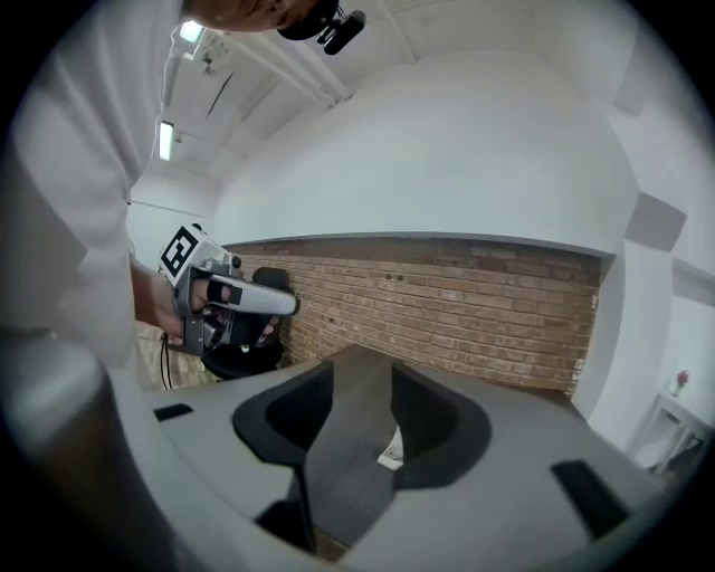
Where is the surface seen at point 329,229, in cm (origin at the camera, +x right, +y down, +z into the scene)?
(-21.0, -32.7, 105.1)

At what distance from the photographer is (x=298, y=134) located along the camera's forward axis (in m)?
1.407

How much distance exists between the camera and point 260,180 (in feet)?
5.714

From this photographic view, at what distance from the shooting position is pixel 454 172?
0.667 metres

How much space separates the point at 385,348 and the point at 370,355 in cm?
11.6

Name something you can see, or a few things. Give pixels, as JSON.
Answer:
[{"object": "glasses case", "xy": [391, 451]}]

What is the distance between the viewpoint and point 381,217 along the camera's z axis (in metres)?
0.859

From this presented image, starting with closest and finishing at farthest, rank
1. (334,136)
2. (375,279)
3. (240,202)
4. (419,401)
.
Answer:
(419,401), (375,279), (334,136), (240,202)

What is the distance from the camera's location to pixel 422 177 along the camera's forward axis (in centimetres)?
74.7

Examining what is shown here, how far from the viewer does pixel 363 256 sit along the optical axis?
106.5 cm

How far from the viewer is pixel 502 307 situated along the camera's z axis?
25.61 inches

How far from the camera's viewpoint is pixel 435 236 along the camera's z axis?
0.773 metres

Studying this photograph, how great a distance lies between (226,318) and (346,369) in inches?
25.19

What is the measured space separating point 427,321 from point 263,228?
1711mm

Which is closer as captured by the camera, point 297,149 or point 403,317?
point 403,317

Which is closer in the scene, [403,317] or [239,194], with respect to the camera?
[403,317]

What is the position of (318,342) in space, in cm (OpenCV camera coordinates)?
(-32.9, 48.0, 123.3)

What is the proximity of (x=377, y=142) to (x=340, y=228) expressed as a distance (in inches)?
24.24
